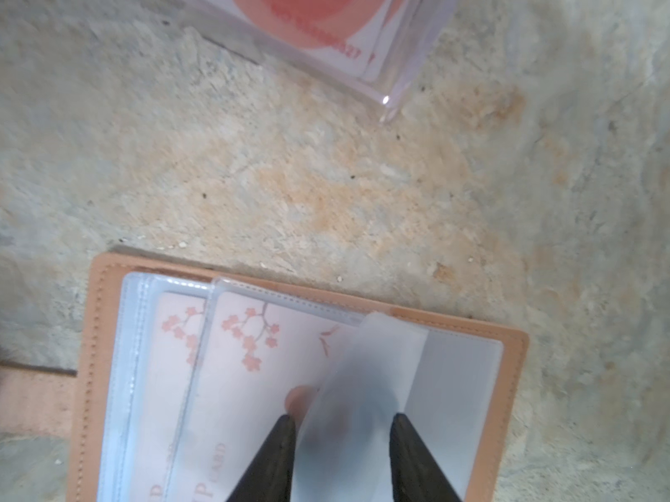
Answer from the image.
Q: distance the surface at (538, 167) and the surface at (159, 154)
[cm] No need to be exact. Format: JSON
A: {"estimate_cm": 14}
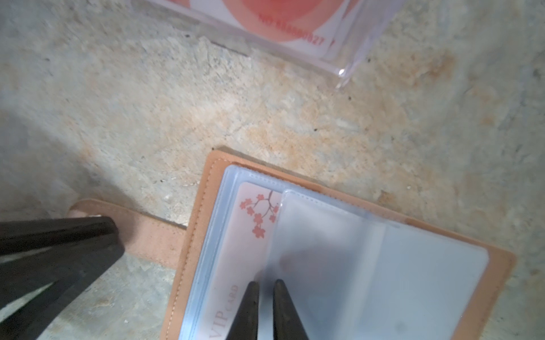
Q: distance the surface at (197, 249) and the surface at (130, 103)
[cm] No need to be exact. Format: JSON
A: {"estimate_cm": 8}
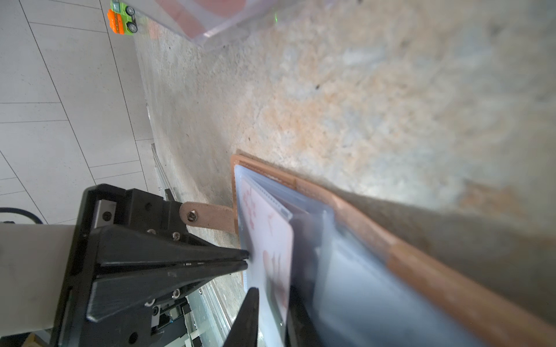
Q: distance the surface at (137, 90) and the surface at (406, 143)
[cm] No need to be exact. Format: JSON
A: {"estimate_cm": 66}
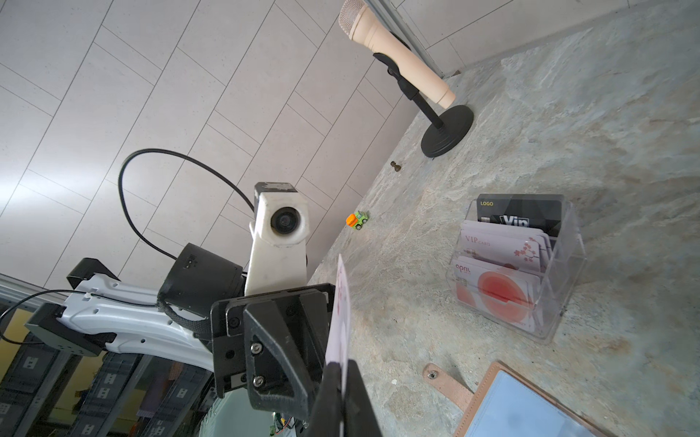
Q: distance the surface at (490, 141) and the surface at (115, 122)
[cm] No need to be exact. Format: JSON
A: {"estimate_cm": 81}
